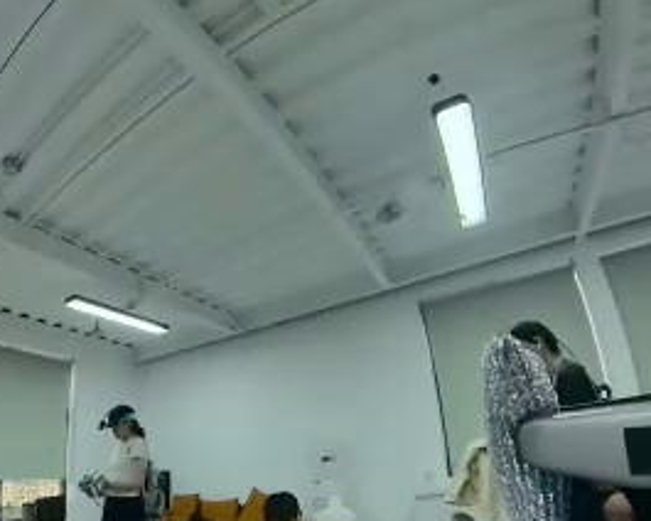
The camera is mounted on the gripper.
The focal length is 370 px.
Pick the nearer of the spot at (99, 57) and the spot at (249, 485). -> It looks like the spot at (99, 57) is nearer.
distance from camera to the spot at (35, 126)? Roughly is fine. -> The depth is 5 feet.
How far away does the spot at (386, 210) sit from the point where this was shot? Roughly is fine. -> Its depth is about 8 feet.
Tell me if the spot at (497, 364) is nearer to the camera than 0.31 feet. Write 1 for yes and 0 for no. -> 0
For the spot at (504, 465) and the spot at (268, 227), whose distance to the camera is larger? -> The spot at (268, 227) is the farther one.
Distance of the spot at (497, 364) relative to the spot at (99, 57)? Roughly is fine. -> They're about 6 feet apart.
